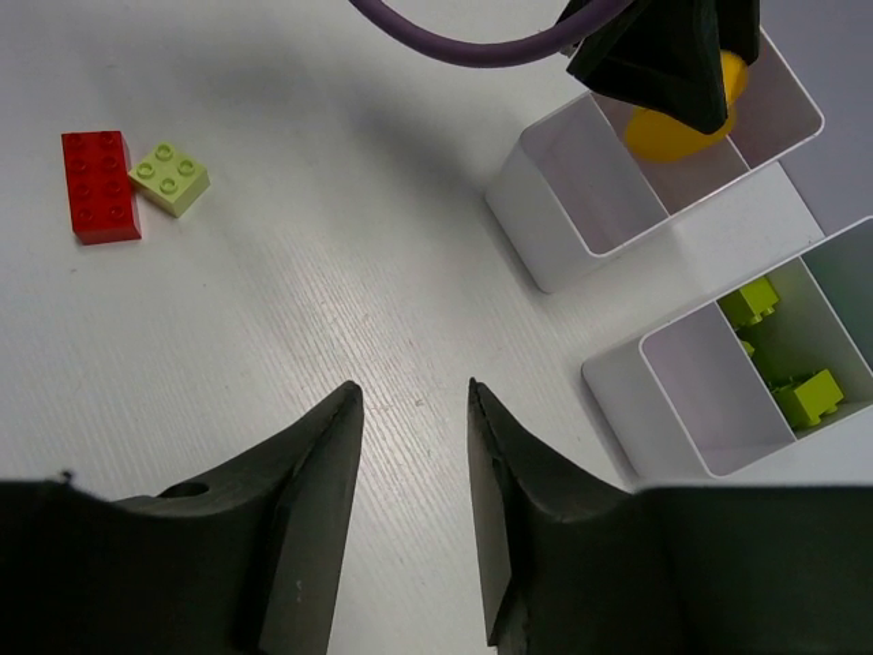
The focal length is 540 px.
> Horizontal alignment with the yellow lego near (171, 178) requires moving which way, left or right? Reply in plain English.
My answer: left.
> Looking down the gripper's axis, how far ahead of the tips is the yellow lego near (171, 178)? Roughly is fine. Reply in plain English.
Close to 7 inches.
